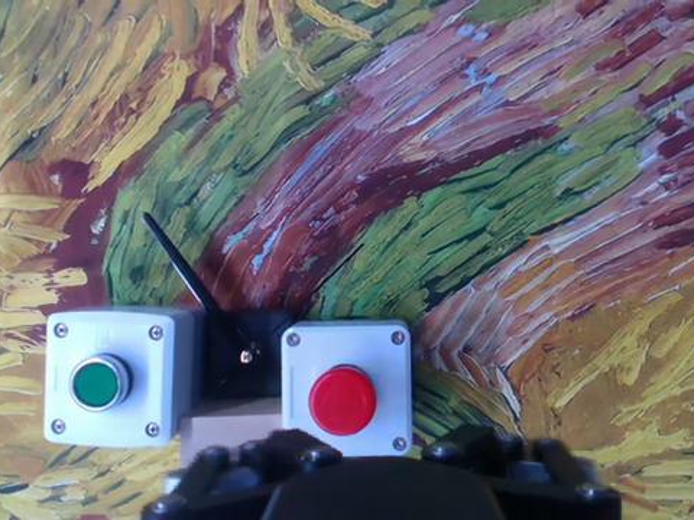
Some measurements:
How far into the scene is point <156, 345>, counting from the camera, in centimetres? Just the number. 36.6
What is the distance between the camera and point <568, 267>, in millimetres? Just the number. 416
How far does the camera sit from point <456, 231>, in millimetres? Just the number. 422
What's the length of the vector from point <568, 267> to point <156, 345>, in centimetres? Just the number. 25.6
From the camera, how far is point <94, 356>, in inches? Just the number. 14.1
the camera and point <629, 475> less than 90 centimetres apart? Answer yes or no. yes
